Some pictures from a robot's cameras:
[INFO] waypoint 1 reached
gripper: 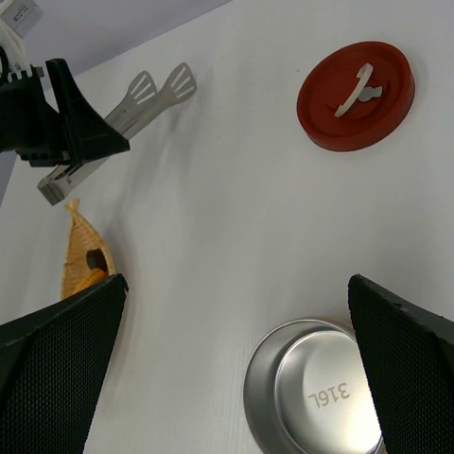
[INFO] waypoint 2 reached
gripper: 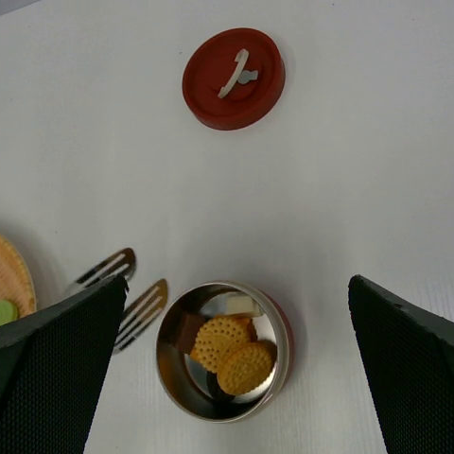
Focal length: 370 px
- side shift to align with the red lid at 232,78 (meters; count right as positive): -0.006
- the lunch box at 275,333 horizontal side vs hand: right
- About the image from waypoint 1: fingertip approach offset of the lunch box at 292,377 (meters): 0.026
